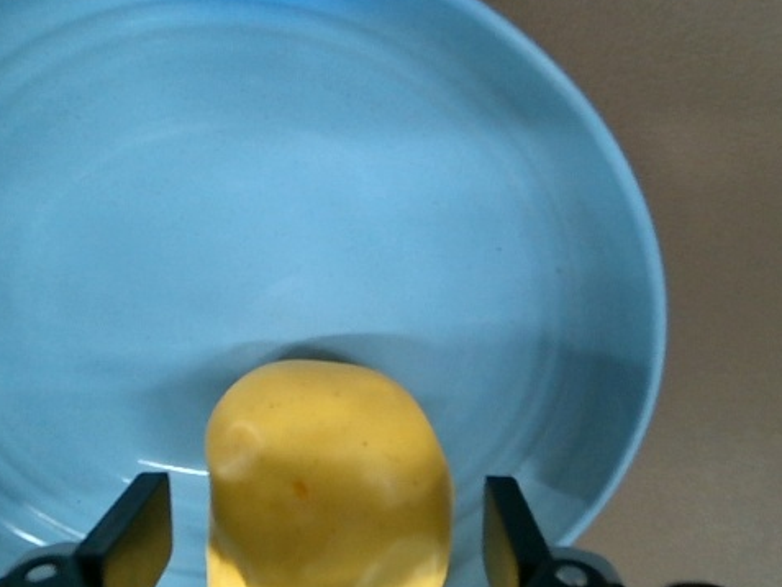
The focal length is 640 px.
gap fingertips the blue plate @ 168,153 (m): 0.095
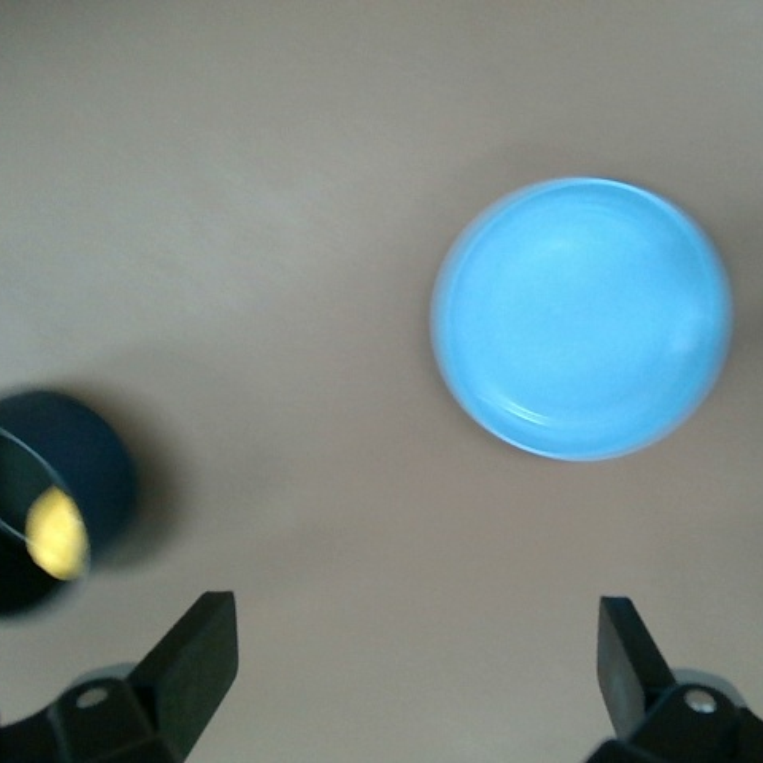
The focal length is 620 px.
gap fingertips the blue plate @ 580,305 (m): 0.317
